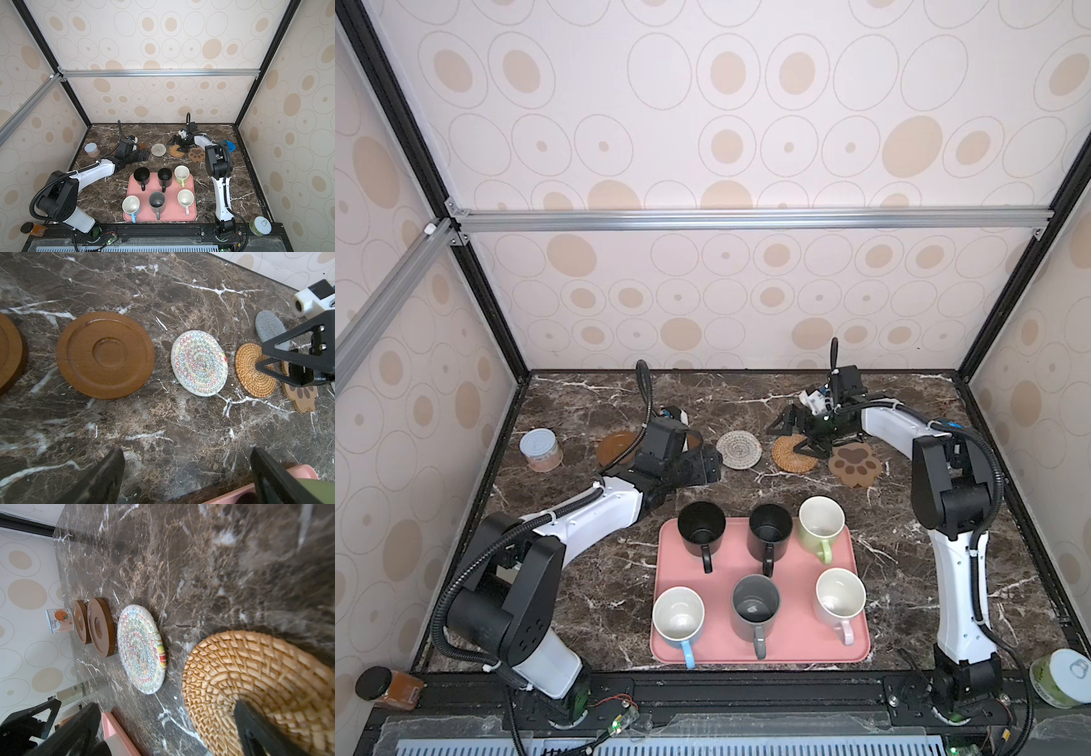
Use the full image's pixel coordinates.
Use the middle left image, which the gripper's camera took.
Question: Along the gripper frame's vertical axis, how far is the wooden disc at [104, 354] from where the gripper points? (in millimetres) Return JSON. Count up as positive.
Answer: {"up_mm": 25}

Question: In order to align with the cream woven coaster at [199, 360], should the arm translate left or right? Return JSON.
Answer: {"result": "right"}

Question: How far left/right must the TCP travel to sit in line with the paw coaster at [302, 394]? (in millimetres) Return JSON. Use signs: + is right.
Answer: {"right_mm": 261}

